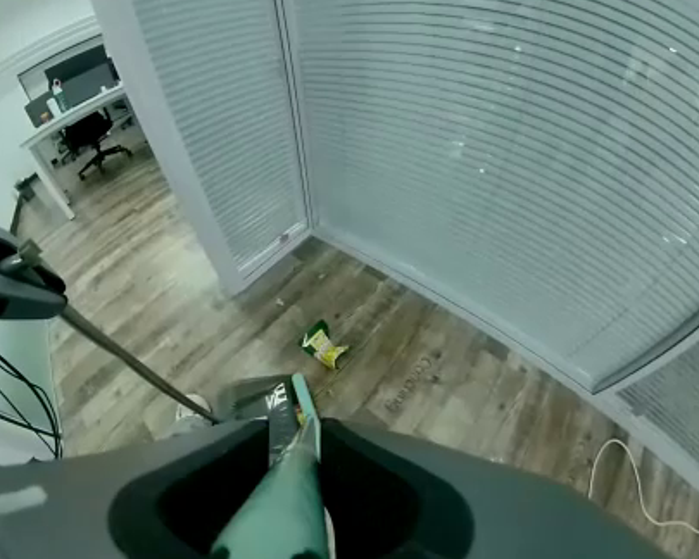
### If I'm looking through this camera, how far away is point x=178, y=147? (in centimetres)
51.3 centimeters

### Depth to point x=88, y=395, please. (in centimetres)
60.7 centimeters

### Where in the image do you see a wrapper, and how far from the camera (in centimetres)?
x=323, y=345, 79.1 centimeters

